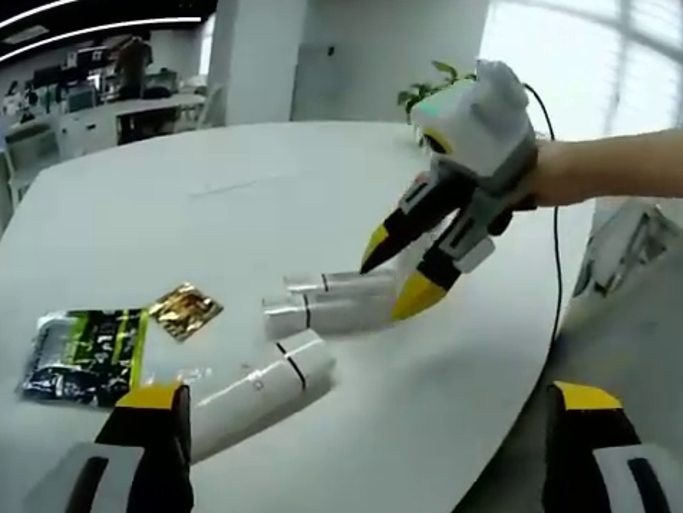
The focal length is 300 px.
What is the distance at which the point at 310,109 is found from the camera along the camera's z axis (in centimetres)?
356.4

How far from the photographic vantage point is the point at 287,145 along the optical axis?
0.871 metres

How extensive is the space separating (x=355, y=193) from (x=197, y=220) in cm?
30.9

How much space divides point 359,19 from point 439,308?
3.519 m

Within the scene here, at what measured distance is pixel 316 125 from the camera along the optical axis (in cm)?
121.7

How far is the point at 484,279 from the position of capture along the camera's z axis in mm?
397

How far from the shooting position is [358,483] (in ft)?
0.556

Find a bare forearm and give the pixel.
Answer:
[634,165]

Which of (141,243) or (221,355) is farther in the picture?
(141,243)

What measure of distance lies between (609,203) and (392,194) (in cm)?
215.8

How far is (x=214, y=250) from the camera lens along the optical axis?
38.0 cm

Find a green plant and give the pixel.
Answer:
(426, 91)

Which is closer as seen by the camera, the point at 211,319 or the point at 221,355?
the point at 221,355

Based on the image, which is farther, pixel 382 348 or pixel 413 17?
pixel 413 17

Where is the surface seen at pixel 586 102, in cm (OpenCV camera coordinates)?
(184.0, -118.5, 153.7)

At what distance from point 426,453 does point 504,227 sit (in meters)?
0.184

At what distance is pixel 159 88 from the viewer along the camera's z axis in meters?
2.273

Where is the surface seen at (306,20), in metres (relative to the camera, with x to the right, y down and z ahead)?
(-0.542, -3.078, 3.116)

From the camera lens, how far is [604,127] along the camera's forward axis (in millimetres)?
1498
